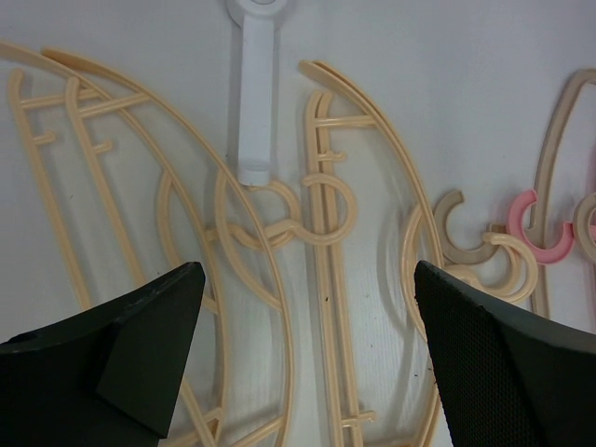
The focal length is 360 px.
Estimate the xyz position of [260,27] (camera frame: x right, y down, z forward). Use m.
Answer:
(-0.039, -0.182, 0.334)

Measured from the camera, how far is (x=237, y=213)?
32.8cm

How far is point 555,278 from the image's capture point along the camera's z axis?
38.1 cm

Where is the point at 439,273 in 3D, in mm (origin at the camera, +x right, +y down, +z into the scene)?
(47, 17, 126)

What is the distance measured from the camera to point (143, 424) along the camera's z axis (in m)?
0.10

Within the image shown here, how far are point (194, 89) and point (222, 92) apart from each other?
0.03 metres

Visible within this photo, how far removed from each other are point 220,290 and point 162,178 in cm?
11.0

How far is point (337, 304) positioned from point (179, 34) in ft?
0.95

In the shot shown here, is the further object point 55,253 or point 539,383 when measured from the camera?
point 55,253

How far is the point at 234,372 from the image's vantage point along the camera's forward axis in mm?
314

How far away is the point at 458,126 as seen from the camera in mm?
382

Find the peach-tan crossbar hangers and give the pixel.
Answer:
[321,149]

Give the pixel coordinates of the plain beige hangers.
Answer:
(554, 130)

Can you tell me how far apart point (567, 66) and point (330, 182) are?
1.075 feet

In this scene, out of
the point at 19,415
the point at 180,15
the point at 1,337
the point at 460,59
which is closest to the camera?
the point at 19,415

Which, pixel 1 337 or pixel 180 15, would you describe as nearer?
pixel 1 337

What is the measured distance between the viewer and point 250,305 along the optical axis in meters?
0.32

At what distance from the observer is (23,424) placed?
6.2cm

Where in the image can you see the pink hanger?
[519, 214]

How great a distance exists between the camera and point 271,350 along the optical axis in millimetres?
321
